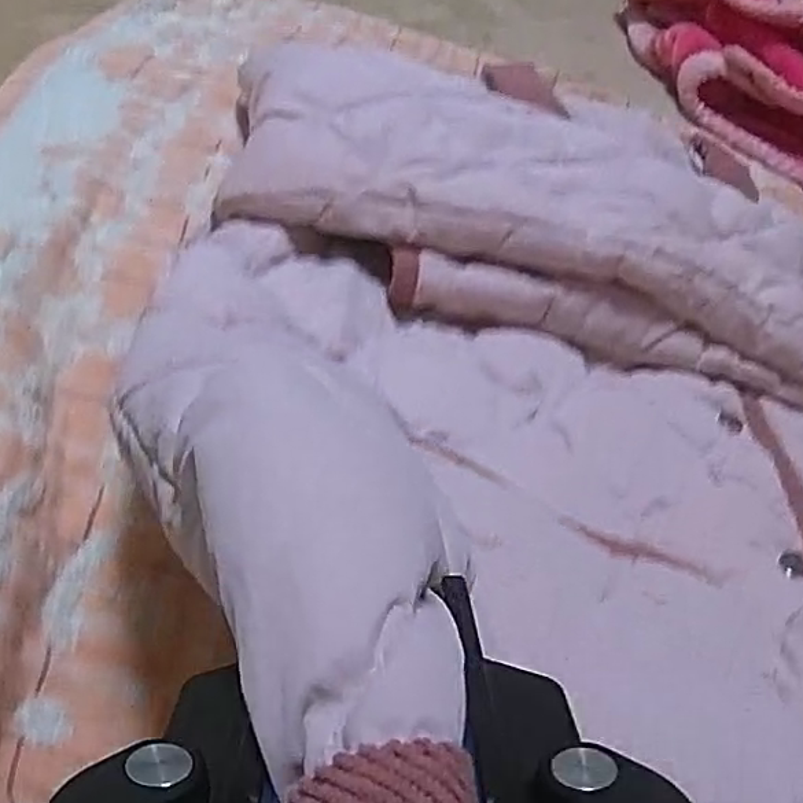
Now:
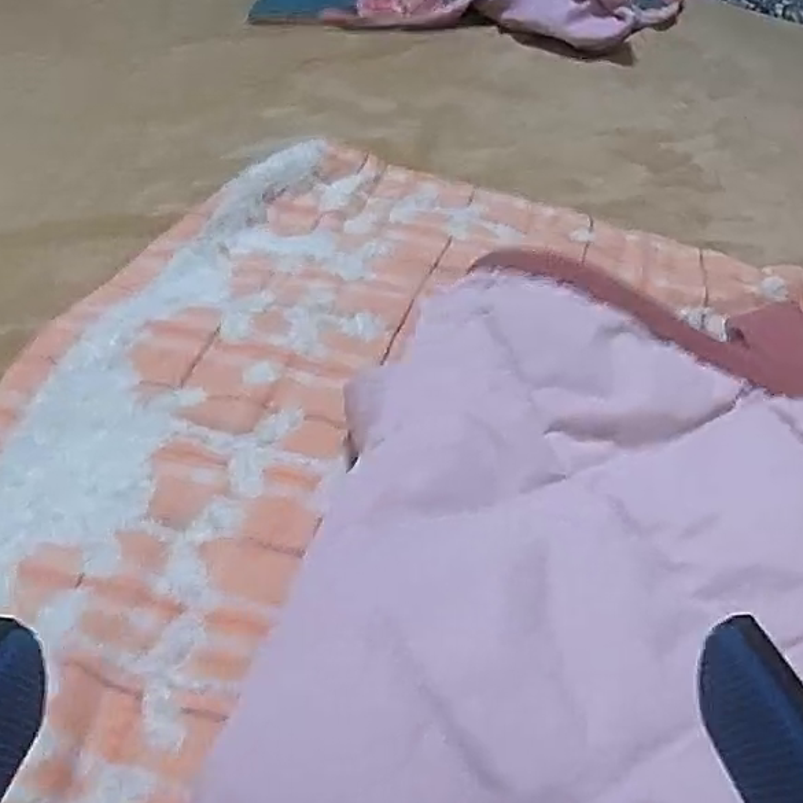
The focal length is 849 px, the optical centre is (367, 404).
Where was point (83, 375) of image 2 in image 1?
[67, 70]
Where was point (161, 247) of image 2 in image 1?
[106, 16]
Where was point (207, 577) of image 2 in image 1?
[156, 153]
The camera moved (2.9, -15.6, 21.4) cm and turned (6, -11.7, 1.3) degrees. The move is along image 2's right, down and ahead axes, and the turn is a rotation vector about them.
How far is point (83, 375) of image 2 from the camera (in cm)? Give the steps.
Same point in image 1: (67, 70)
Lens distortion: too large to triangulate
Depth by eye ≈ 36.3 cm
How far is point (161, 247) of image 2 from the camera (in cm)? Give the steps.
Same point in image 1: (106, 16)
Lens distortion: too large to triangulate
Depth by eye ≈ 45.6 cm
